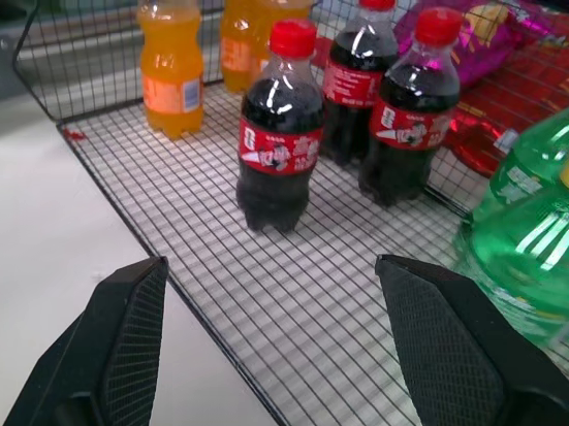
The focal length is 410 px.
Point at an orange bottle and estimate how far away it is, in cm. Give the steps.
Position in the image: (170, 62)
Edge pixels: (142, 70), (203, 67)
Apparent span = √((203 - 142)² + (70 - 67)²) = 61 px
True span ≈ 5.9 cm
Depth = focal length · true span / apparent span = 410 · 5.9 / 61 = 39.7 cm
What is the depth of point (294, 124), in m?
0.278
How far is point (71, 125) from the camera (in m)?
0.443
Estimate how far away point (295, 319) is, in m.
0.287
